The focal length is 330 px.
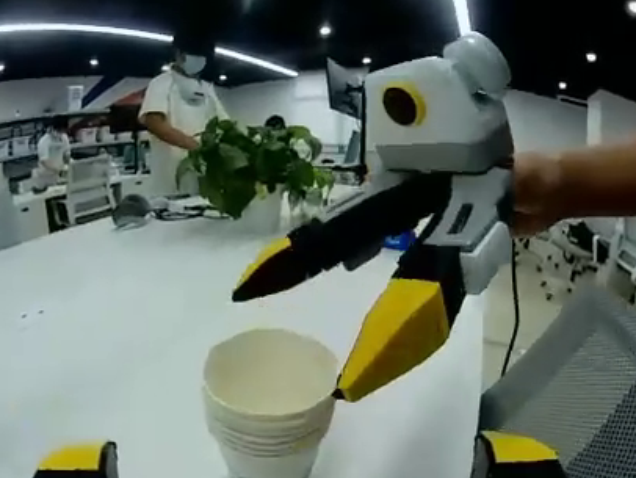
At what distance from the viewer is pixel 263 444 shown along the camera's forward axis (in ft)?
0.445

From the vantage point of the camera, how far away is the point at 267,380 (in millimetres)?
176

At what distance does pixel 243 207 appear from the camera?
2.663 ft

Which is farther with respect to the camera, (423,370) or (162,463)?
(423,370)

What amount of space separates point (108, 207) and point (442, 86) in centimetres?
318.8

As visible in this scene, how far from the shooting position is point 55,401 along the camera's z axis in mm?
227

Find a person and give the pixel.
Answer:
[177, 101]

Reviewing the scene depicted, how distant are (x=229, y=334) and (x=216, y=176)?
0.483 meters

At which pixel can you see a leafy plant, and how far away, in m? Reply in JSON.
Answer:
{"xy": [248, 162], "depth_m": 0.737}

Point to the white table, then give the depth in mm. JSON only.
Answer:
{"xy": [21, 367], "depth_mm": 258}

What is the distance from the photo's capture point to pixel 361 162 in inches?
90.94

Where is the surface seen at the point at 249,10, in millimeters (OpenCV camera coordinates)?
(-807, -3058, 3537)

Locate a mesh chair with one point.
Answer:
(632, 414)

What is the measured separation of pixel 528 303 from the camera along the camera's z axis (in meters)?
2.402

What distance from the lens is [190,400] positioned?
0.893ft

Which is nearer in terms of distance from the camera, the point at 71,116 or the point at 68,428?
the point at 68,428

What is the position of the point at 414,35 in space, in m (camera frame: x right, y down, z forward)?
(1.486, -3.139, 4.202)

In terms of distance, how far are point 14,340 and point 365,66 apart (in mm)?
6400

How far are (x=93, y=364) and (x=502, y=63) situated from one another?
0.459 meters

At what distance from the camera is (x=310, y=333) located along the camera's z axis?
410 mm

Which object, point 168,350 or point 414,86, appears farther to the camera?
point 168,350
